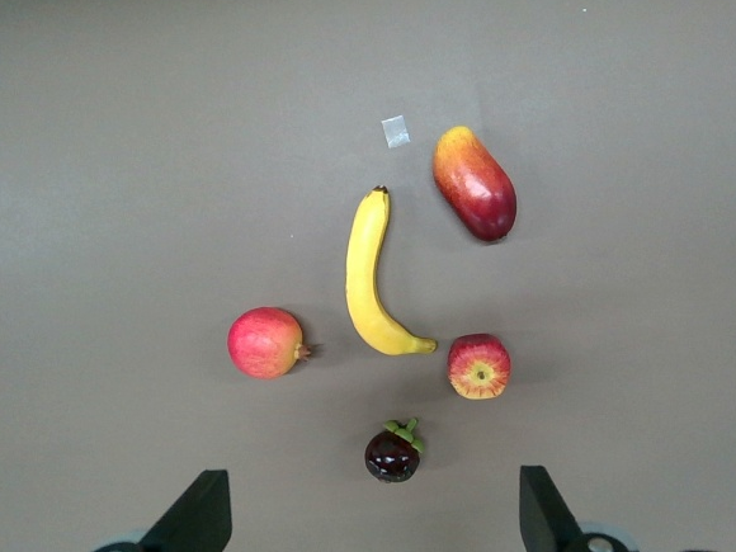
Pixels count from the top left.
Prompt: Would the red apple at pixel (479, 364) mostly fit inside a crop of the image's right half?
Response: yes

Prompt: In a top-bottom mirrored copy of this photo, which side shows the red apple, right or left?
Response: right

